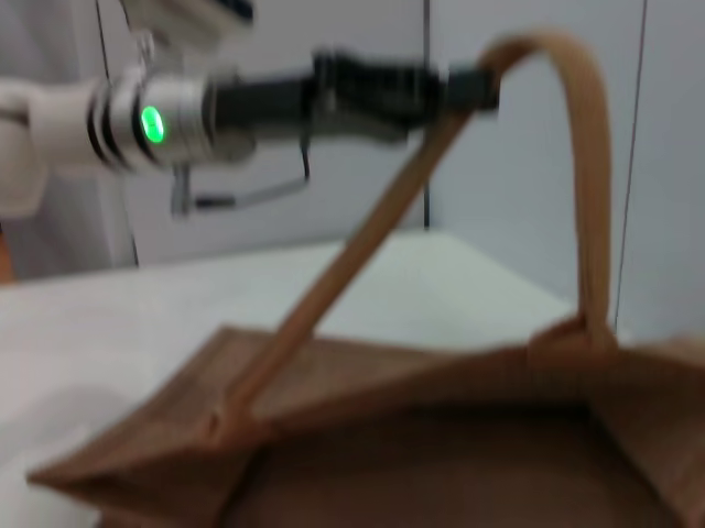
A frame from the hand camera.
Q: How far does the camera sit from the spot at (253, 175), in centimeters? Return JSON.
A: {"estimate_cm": 82.3}
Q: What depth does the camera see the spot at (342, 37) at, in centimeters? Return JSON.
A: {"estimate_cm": 86.8}
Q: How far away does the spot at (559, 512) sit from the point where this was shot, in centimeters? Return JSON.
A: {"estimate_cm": 36.3}
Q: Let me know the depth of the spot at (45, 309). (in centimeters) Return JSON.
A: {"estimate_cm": 70.7}
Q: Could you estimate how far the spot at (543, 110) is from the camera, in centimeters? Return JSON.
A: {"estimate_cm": 67.3}
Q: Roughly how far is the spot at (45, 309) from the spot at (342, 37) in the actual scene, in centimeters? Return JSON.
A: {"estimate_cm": 48.7}
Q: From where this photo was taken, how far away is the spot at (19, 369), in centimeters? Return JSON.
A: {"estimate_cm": 57.5}
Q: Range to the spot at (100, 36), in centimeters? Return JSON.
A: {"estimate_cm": 75.1}
